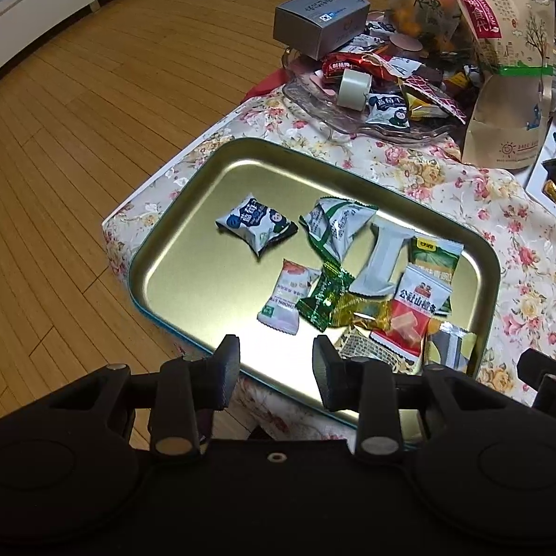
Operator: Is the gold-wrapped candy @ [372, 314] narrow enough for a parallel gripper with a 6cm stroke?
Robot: yes
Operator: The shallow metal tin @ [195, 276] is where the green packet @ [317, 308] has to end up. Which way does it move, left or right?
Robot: left
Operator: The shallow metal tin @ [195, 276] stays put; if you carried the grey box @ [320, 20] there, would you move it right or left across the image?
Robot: left
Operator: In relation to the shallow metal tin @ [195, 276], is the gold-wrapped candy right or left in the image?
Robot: right
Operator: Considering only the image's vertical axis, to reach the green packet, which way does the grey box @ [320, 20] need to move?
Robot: down
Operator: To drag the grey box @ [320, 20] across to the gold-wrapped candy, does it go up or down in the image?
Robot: down
